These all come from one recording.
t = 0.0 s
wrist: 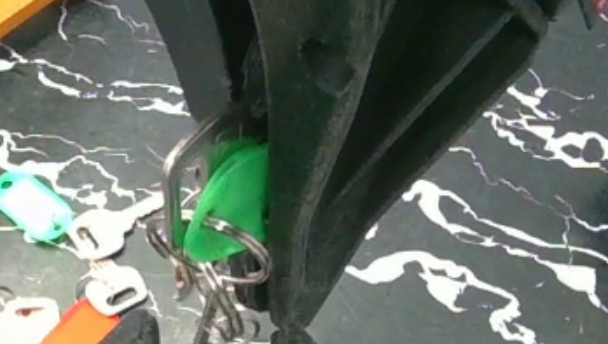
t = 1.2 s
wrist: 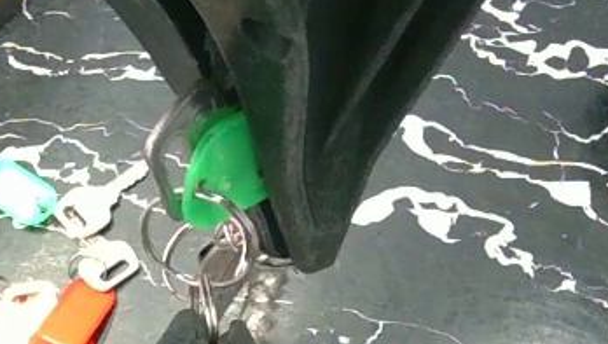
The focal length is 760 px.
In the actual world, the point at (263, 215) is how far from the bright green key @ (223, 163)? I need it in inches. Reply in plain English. approx 1.1 inches
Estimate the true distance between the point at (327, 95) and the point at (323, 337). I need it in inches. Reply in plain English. I'd say 7.3 inches.
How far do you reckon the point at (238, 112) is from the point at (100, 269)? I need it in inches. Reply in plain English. Estimated: 8.2 inches.
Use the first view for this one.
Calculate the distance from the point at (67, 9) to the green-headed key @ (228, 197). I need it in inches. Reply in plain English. Somewhere around 13.4 inches.
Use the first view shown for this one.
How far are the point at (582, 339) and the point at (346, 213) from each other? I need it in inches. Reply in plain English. ~8.8 inches
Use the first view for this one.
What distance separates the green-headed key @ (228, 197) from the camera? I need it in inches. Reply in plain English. The camera is 4.8 inches from the green-headed key @ (228, 197).
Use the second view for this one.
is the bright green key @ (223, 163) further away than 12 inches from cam No
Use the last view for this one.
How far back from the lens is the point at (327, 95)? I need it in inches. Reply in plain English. It's roughly 5.7 inches from the lens.
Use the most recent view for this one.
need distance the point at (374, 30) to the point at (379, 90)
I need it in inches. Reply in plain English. About 0.8 inches, straight-line.
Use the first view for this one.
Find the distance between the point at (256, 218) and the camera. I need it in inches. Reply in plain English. 5.3 inches from the camera.
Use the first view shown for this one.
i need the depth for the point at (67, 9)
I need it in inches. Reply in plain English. It's roughly 16.7 inches from the lens.
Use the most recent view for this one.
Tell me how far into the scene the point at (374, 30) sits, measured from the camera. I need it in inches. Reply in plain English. 5.6 inches, roughly.
